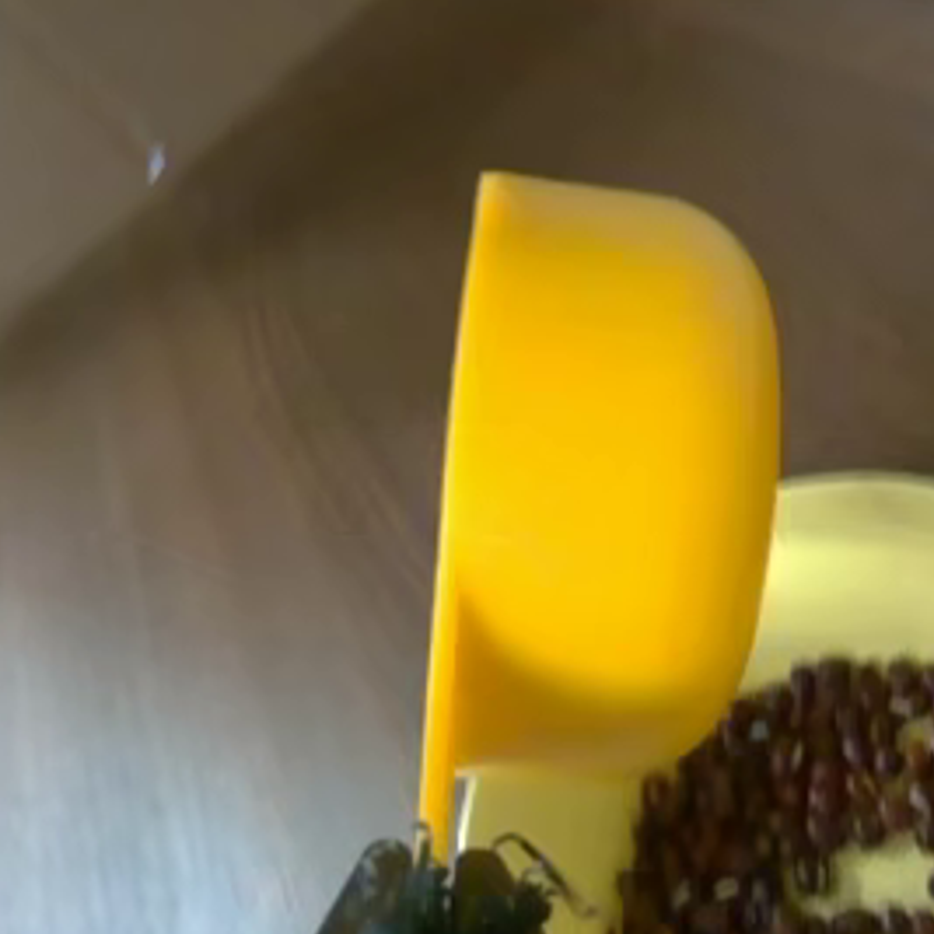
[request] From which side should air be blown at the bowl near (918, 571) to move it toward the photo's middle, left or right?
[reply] right
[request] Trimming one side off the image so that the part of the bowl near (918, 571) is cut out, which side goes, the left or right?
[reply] right
